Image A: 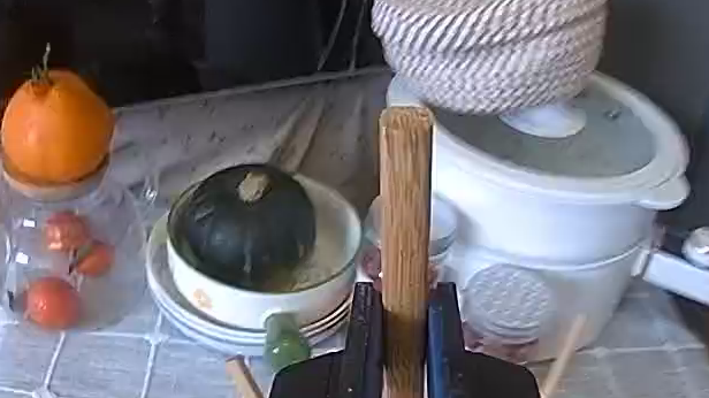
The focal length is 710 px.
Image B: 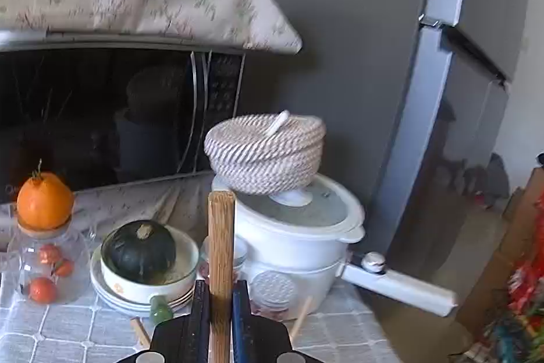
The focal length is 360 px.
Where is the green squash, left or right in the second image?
left
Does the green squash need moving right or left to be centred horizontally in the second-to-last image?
right
